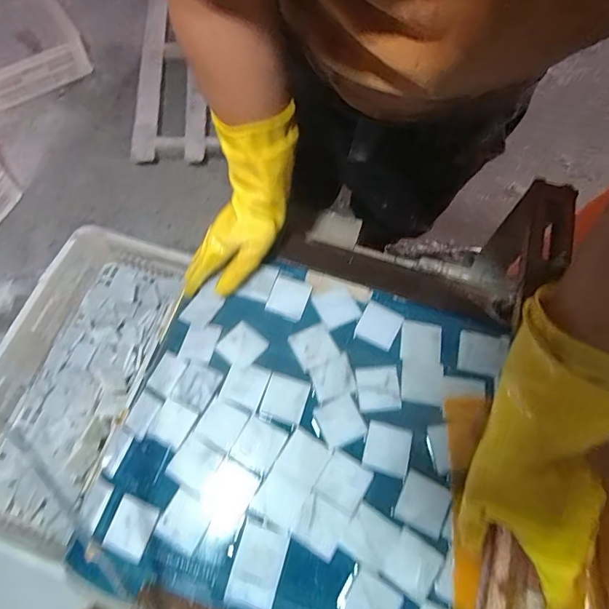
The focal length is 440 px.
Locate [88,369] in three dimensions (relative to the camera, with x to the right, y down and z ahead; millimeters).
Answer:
(-428, 128, 862)

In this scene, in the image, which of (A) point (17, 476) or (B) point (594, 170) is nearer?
(A) point (17, 476)

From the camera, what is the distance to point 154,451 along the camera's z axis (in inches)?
19.74

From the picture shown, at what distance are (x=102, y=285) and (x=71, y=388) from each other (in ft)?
0.817

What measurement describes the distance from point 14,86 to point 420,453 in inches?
68.91

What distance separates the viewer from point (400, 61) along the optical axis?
0.302 m

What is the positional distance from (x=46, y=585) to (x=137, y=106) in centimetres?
161.6

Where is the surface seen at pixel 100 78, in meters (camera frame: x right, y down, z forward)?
(-0.747, -0.826, 1.578)

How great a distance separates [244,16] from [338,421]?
40.4cm

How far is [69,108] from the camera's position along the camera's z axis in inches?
59.90

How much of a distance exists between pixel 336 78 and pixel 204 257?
25.7 cm

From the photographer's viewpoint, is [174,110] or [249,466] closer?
[249,466]

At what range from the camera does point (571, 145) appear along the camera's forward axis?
1.488m

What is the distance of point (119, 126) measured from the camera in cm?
145.8

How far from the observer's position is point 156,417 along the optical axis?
513 mm

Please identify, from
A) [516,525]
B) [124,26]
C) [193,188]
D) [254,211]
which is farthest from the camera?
[124,26]

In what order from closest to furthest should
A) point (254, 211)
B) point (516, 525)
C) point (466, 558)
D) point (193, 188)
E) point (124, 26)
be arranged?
point (516, 525), point (466, 558), point (254, 211), point (193, 188), point (124, 26)

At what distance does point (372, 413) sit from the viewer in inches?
20.01

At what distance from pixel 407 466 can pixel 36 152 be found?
1.538 meters

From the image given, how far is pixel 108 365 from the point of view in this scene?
0.850 meters

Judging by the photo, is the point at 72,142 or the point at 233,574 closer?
the point at 233,574

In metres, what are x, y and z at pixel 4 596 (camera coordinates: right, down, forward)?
(-0.930, 0.903, 1.351)

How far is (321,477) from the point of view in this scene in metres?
0.477
